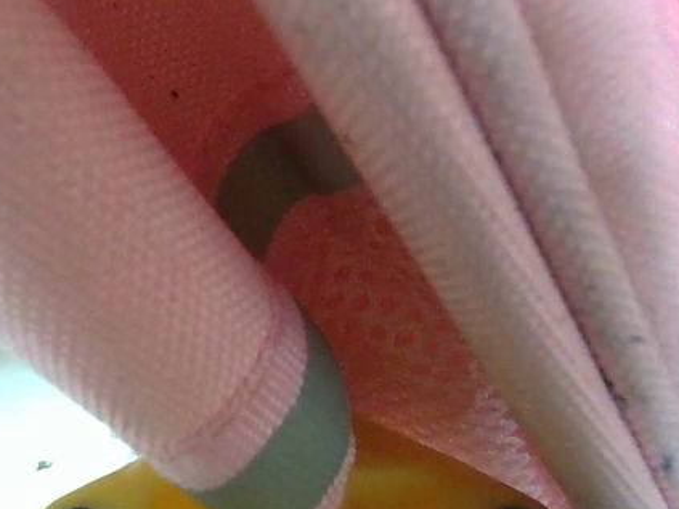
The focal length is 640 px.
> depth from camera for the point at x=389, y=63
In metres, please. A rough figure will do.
0.05
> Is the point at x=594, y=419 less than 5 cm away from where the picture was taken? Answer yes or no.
No
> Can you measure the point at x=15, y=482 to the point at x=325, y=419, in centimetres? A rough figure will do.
8
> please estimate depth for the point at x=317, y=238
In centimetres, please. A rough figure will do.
8
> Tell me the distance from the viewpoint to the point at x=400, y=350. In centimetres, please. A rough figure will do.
8
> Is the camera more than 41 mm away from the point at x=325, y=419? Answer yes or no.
Yes
